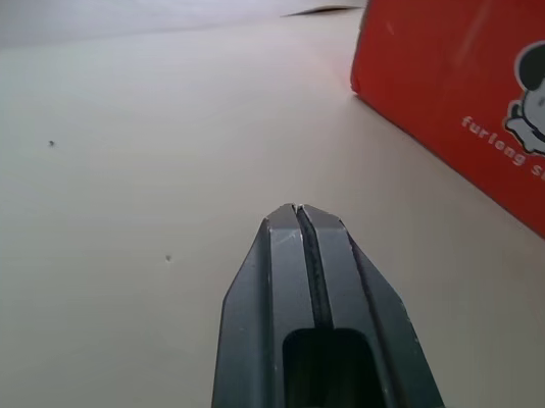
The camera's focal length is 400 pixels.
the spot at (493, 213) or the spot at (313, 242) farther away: The spot at (493, 213).
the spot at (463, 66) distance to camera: 0.16 meters.
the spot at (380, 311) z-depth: 0.06 meters.
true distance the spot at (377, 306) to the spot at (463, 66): 0.13 meters.
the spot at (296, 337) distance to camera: 0.06 meters.
